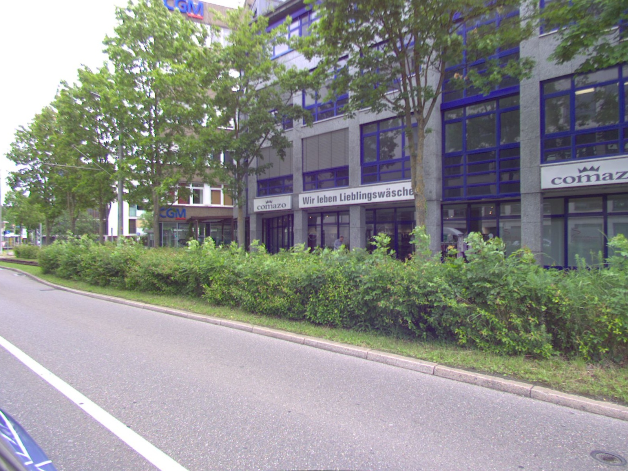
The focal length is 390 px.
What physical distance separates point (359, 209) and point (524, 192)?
23.0 feet

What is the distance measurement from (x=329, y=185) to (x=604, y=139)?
11159mm

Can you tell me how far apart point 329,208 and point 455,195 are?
6.26 m

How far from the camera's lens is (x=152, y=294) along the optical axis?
10.5m

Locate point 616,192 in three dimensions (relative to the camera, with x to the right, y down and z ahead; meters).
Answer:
(10.82, -1.51, 13.80)

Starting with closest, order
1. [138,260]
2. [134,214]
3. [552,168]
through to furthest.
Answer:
[138,260] → [552,168] → [134,214]

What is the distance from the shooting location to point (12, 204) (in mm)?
70641

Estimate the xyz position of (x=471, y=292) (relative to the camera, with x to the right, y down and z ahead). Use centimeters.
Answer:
(208, 72, 510)

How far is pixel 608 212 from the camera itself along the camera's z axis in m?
13.9

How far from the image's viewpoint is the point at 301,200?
20.3m

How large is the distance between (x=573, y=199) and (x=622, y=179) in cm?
376

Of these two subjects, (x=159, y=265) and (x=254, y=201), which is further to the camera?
(x=254, y=201)

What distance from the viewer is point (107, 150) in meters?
26.0

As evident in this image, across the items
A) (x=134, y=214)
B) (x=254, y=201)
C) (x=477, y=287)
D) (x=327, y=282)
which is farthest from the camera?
(x=134, y=214)

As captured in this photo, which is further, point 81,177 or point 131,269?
point 81,177

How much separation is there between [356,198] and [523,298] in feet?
44.4

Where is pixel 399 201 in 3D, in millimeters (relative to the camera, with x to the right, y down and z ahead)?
(3650, -1390, 16623)

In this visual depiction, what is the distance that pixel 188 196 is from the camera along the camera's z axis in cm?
2655

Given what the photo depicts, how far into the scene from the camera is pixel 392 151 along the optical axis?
68.0ft

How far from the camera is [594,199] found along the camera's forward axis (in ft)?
47.7

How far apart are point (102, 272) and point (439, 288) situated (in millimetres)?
10896

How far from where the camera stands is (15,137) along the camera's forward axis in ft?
119

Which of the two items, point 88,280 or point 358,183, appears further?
point 358,183
